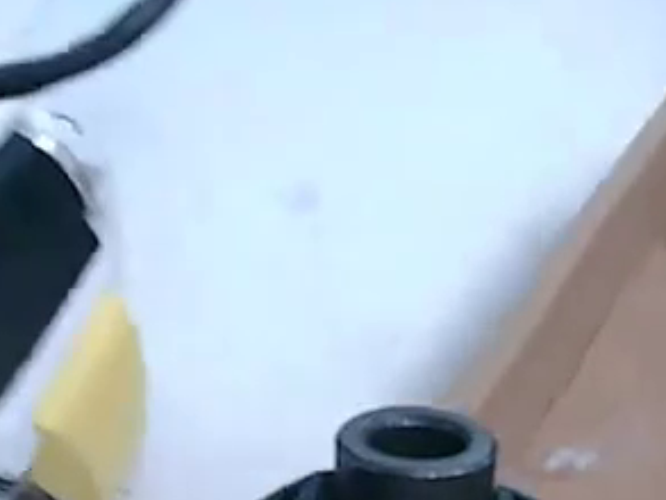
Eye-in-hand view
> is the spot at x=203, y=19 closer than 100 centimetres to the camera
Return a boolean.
true
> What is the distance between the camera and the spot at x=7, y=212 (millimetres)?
147
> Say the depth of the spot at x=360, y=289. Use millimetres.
271
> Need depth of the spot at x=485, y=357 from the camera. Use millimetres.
195
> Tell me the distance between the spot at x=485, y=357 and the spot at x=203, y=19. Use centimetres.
23.5
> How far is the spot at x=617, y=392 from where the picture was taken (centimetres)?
23.2
